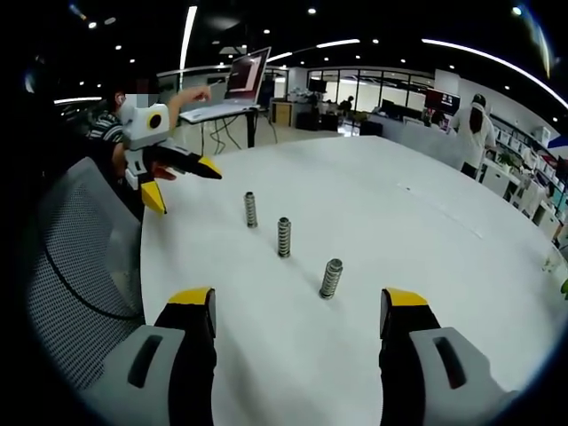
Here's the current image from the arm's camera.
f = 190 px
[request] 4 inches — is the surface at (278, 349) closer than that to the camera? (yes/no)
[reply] No.
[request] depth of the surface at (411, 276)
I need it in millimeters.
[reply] 210 millimeters.
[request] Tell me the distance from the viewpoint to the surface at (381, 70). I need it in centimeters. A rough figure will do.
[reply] 378 centimeters.
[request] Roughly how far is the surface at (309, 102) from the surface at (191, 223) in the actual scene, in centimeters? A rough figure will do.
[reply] 500 centimeters.
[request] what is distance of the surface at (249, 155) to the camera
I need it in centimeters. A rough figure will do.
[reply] 60 centimeters.
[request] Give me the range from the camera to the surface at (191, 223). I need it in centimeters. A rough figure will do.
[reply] 30 centimeters.
